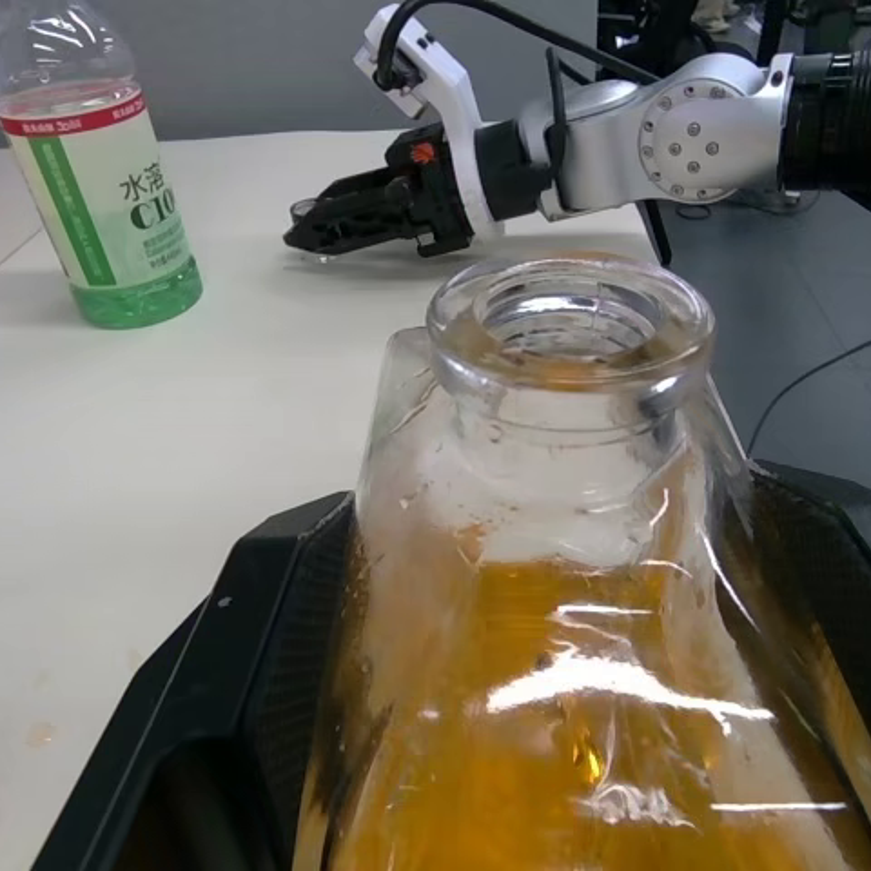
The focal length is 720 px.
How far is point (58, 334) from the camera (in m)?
0.361
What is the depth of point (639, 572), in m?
0.082
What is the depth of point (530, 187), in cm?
35.3
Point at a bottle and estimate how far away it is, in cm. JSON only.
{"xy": [57, 71], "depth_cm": 30.4}
